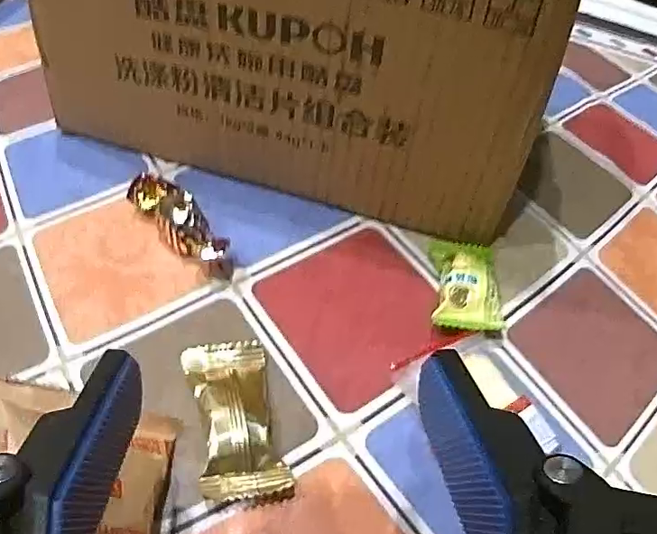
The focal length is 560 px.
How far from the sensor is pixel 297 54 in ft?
0.646

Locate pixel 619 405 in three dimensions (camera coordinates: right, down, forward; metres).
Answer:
(0.121, 0.059, 0.204)

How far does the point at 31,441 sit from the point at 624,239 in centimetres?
27.9

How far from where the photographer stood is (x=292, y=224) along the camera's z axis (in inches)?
9.86

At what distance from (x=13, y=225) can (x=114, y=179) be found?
0.055 meters

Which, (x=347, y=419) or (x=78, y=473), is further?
(x=347, y=419)

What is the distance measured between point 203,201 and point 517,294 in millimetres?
149

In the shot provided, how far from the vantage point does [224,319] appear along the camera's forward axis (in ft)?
0.704

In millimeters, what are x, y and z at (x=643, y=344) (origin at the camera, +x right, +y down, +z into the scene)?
(144, 38, 224)

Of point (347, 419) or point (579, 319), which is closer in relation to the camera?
point (347, 419)

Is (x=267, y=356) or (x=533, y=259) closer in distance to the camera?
(x=267, y=356)

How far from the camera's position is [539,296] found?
9.33 inches

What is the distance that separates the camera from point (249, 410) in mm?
183

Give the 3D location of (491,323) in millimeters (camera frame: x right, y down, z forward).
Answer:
(65, 23, 216)

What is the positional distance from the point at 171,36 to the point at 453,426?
183mm

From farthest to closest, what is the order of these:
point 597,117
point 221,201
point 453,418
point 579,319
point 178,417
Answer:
point 597,117 > point 221,201 > point 579,319 > point 178,417 > point 453,418

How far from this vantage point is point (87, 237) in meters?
0.233

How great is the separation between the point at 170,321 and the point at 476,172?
13.4 cm

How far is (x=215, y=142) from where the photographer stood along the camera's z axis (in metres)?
0.246

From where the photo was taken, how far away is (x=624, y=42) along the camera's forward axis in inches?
17.40

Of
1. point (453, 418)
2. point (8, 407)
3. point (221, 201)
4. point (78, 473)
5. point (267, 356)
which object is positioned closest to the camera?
point (78, 473)

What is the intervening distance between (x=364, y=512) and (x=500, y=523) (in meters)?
0.103

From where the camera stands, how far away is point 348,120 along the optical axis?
214 mm
